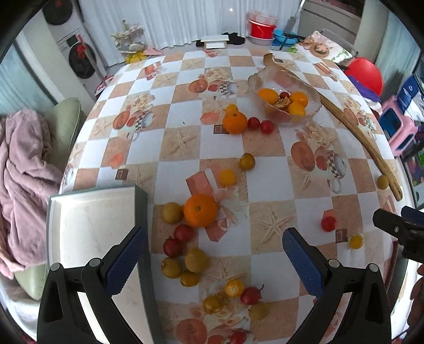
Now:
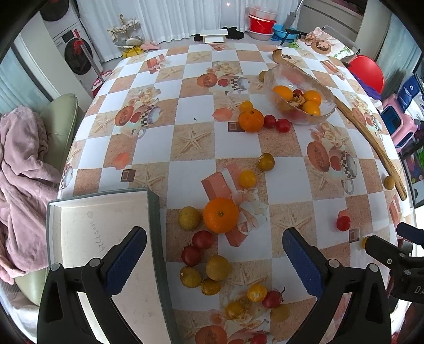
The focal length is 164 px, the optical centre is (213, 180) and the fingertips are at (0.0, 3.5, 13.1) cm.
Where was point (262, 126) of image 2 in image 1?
[246, 127]
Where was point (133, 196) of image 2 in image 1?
[125, 193]
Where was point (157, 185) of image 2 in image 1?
[146, 183]
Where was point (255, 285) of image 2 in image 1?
[233, 280]
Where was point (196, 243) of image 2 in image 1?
[177, 235]
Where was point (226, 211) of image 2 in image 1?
[203, 206]
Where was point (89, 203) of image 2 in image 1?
[86, 198]
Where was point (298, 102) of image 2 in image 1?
[283, 104]
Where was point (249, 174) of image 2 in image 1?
[229, 173]
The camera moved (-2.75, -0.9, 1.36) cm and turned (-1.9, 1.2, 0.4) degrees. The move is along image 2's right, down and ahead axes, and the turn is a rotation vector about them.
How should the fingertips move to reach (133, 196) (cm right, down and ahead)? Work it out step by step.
Match in image 1: (125, 193)
Lens distortion: too large to triangulate
Depth by eye ≈ 18.0 cm
Right of the camera ≈ -9.6 cm
Down from the camera ≈ 1.9 cm
From the fingertips = (right, down, depth) - fingertips = (-9.6, 1.9, 18.0) - (0.0, 3.5, 13.1) = (-9.6, -1.6, 4.9) cm
Is that point where the fingertips would close? no
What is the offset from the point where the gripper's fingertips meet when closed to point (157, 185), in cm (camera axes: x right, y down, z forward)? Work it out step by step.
Match in image 1: (146, 183)
Lens distortion: too large to triangulate
Depth by eye ≈ 21.0 cm
Right of the camera ≈ -7.6 cm
Down from the camera ≈ 0.6 cm
From the fingertips = (right, down, depth) - fingertips = (-7.6, 0.6, 21.0) - (0.0, 3.5, 13.1) = (-7.6, -2.9, 7.9) cm
Is that point where the fingertips would close? no
